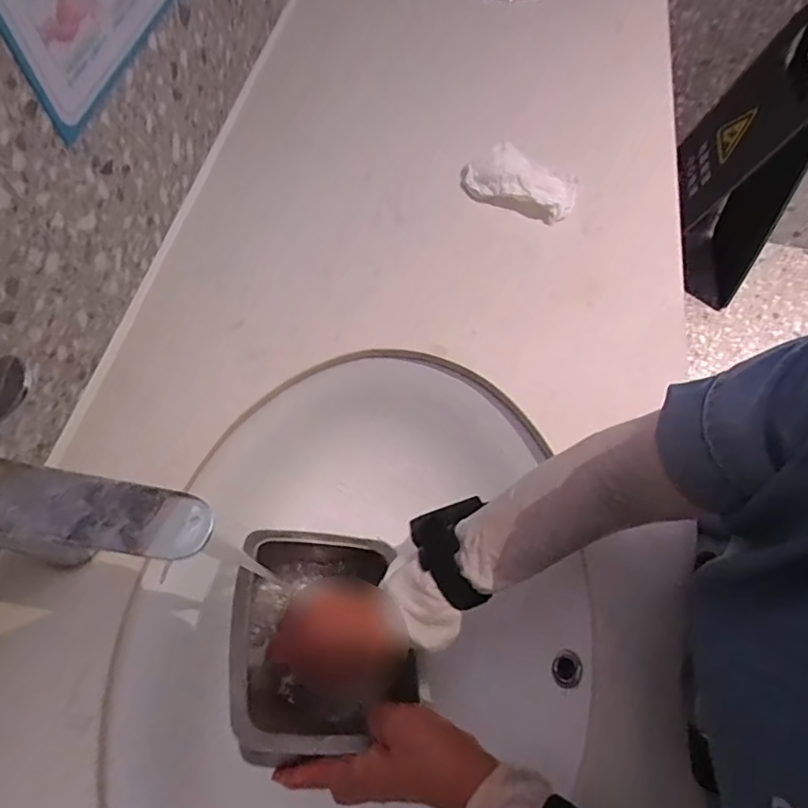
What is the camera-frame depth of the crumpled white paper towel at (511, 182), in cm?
66.1
